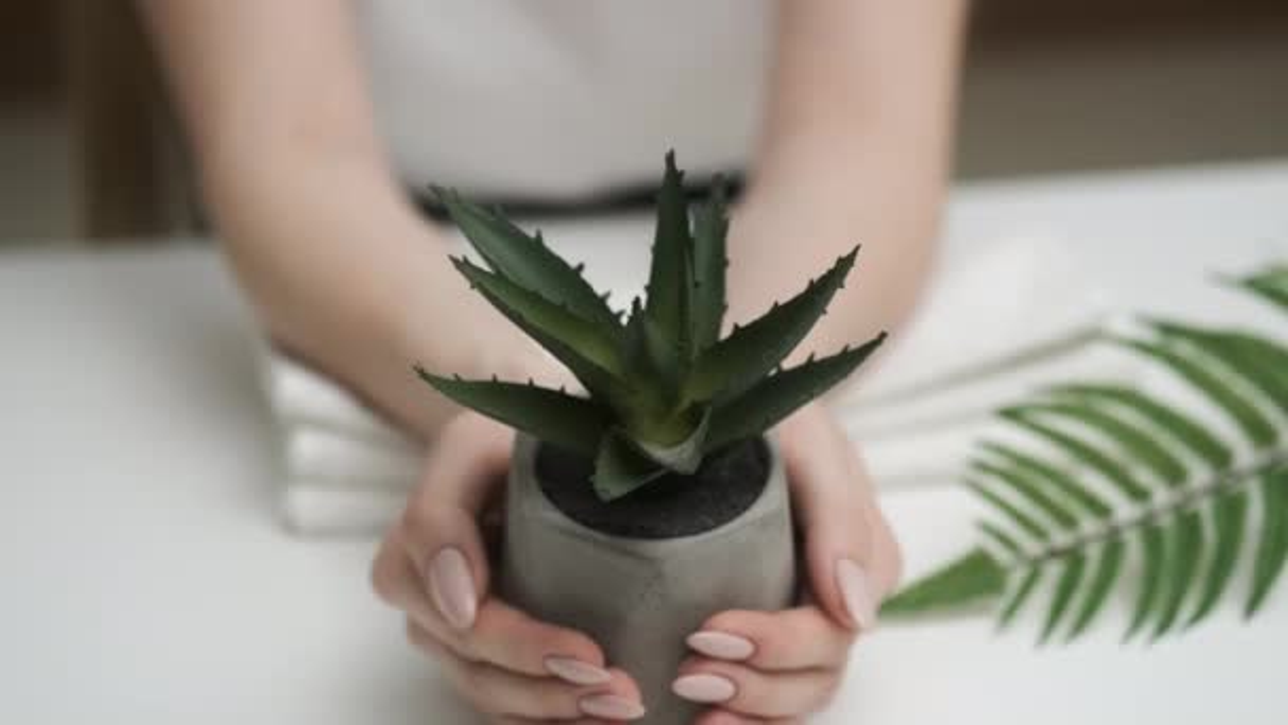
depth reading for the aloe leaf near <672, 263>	76.8 centimetres
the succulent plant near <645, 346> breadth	12.5 centimetres
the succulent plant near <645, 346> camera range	75.4 centimetres
